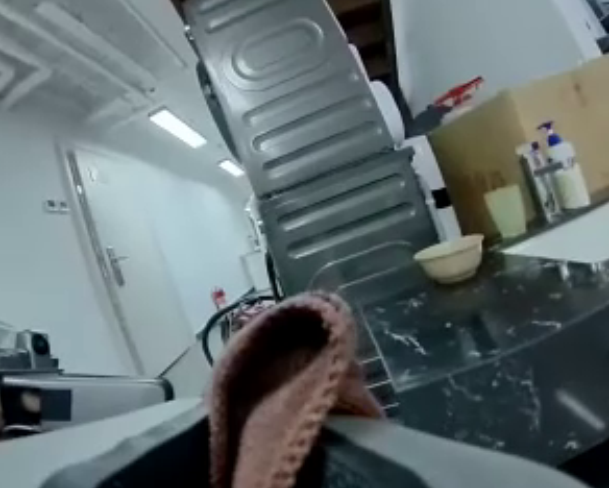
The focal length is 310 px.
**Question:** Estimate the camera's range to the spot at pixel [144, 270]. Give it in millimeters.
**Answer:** 2581 mm

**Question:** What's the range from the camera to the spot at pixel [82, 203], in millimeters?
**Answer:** 2030 mm

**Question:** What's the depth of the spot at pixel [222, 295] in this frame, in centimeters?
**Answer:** 402.8 cm

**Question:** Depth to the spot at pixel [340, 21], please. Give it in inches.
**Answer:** 77.4 in

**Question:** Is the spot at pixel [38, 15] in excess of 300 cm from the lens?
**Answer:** no

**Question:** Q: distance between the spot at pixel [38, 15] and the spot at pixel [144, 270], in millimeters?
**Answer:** 2126 mm

